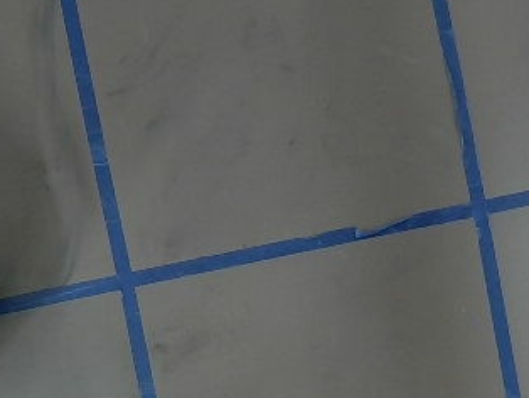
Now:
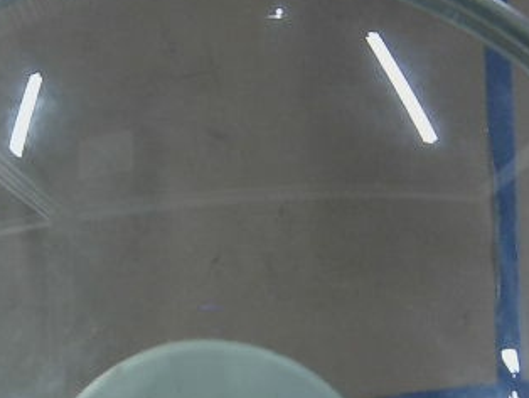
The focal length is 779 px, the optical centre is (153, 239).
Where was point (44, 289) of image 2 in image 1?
[194, 168]
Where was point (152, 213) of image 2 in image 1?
[252, 118]
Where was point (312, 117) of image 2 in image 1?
[340, 51]
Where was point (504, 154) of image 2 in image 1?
[454, 63]
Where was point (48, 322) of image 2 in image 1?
[197, 189]
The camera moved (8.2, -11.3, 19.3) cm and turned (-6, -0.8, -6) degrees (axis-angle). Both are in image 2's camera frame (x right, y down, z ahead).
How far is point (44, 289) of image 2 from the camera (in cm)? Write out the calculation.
Same point in image 1: (194, 168)
Lens distortion: small
Corrected for the turn = (194, 168) rotated by (6, 0.8, 6) degrees = (217, 90)
Parallax in y = 90 - 289 = -199 px
Pixels from centre = 90 - 239 = -149 px
Depth = (focal length * move down - pixels from centre * move ahead) / parallax = (779 * (-11.3) - (-149) * 19.3) / (-199) = (-8802.7 - (-2875.7)) / (-199) = -5927 / (-199) = 29.8 cm
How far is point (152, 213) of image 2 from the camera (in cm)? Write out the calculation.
Same point in image 1: (252, 118)
Lens distortion: small
Corrected for the turn = (252, 118) rotated by (6, 0.8, 6) degrees = (282, 45)
Parallax in y = 45 - 213 = -168 px
Pixels from centre = 45 - 239 = -194 px
Depth = (focal length * move down - pixels from centre * move ahead) / parallax = (779 * (-11.3) - (-194) * 19.3) / (-168) = (-8802.7 - (-3744.2)) / (-168) = -5058.5 / (-168) = 30.1 cm
